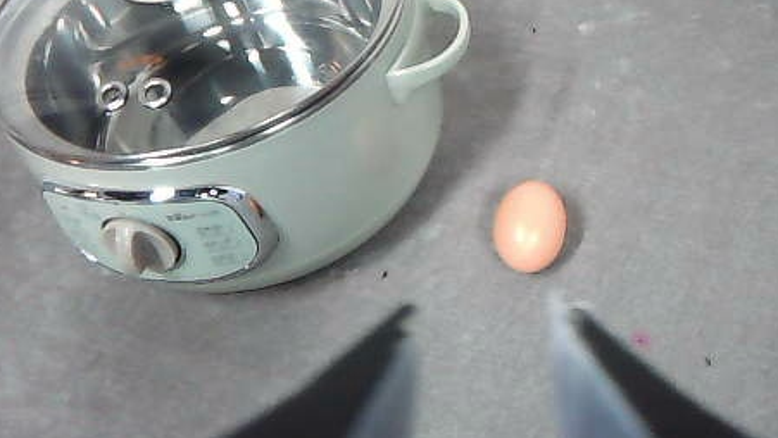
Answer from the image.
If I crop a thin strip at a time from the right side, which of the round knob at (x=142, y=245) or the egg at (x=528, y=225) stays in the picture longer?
the round knob
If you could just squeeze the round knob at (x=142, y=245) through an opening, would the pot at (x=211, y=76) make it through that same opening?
no
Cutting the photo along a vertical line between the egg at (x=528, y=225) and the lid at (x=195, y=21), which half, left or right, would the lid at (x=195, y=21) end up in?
left
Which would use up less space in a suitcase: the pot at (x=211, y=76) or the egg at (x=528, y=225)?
the egg
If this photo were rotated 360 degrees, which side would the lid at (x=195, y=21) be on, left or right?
left
